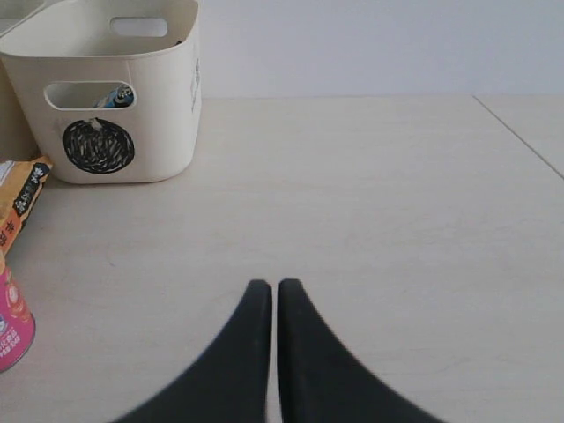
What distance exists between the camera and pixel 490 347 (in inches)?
12.18

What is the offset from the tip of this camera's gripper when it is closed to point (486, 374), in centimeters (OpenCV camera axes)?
(13.8, 9.0, 17.2)

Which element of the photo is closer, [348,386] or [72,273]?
[348,386]

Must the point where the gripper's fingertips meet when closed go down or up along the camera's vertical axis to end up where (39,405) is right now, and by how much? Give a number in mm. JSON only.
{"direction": "down", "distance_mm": 101}

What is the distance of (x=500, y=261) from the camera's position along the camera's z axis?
1.249 ft

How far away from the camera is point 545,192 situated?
46.9cm

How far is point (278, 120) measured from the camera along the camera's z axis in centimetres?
61.3

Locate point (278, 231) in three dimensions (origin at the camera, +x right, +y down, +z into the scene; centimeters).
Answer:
(-0.2, 3.7, 41.2)

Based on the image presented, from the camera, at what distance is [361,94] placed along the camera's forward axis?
2.235 ft

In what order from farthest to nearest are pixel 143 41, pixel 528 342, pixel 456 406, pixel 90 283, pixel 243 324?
pixel 143 41 → pixel 90 283 → pixel 528 342 → pixel 456 406 → pixel 243 324

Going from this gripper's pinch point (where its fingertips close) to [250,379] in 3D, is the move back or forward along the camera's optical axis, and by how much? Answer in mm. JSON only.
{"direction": "back", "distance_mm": 50}

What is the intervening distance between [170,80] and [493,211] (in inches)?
13.52

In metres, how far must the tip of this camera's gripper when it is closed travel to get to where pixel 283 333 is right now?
0.027

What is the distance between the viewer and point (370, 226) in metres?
0.419

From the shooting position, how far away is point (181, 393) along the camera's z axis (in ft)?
0.216

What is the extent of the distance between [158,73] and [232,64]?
0.258 metres

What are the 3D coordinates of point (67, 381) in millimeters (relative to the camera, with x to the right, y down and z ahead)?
(-139, 123, 287)

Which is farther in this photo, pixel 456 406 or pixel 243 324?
pixel 456 406

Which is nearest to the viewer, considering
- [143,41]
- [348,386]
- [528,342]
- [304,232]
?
[348,386]

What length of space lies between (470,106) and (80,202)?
547 mm

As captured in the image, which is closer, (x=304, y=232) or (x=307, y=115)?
(x=304, y=232)

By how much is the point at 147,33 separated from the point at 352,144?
331mm

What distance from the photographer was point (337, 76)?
66.1cm

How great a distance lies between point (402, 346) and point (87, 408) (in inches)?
8.28

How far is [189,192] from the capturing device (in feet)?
1.526

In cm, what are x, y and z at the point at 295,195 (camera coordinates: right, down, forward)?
(1.6, 0.3, 46.1)

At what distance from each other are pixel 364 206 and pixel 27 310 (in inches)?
11.99
